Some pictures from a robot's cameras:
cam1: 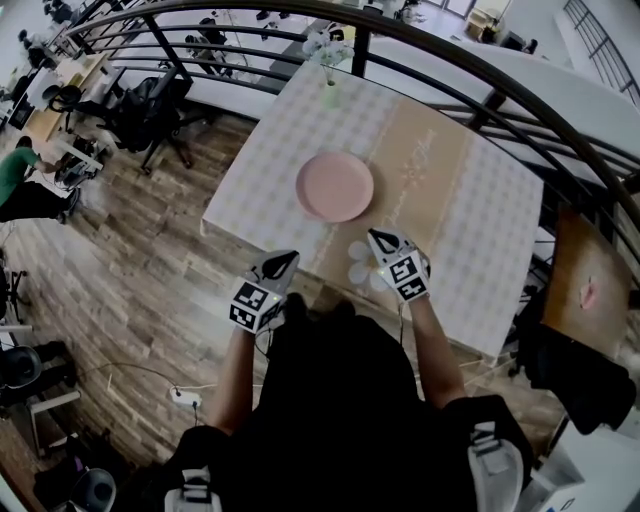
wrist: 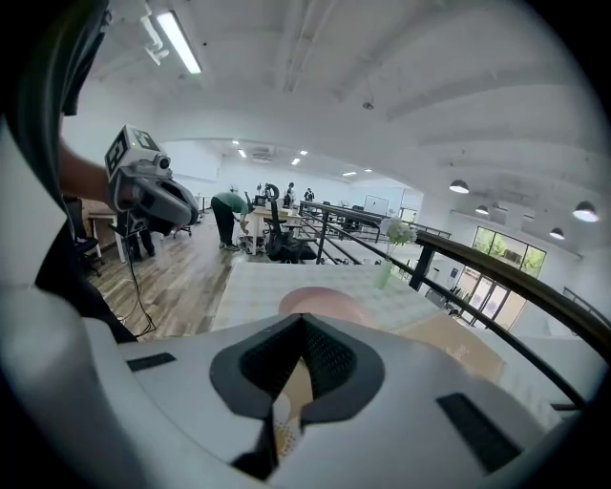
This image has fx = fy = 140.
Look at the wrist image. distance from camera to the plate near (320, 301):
0.4 m
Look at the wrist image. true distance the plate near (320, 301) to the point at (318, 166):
5.3 m
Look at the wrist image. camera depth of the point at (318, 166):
4.8 m
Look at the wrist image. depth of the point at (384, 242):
4.1 m
